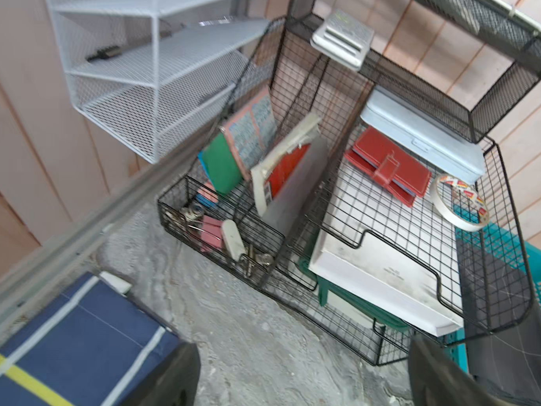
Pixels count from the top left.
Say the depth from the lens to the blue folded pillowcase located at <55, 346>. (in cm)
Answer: Approx. 33.7 cm.
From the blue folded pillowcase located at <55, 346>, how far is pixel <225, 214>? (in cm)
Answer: Approx. 25.7 cm.
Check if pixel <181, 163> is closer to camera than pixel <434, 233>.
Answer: No.
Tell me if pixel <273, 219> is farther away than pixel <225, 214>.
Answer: No.
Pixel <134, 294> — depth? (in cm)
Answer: Approx. 39.4 cm.
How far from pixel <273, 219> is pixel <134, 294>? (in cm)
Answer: Approx. 21.1 cm.
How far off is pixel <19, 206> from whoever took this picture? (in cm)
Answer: Approx. 38.7 cm.
